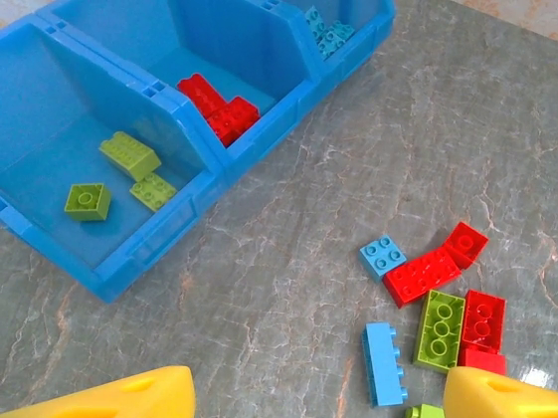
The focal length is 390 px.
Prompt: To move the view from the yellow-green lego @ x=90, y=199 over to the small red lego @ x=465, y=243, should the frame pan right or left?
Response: right

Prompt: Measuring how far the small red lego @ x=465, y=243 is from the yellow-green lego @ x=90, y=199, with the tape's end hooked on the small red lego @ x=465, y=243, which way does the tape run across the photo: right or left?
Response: left

